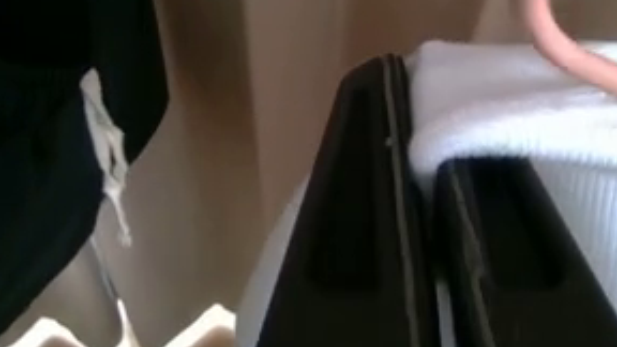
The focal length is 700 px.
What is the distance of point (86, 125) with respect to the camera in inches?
14.95

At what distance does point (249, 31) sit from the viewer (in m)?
0.592

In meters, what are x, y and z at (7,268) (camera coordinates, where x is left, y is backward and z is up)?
(0.147, -0.353, -0.046)

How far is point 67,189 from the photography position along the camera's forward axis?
0.400 metres

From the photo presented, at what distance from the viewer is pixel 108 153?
40.5 centimetres

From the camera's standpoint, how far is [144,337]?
1212mm

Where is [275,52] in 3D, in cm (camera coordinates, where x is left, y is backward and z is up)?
(2.9, -62.9, 11.2)

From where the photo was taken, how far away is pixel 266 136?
2.399 ft

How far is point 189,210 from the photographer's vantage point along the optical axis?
87.9 cm

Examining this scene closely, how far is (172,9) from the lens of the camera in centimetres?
58.8

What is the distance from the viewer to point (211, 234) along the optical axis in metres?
0.934
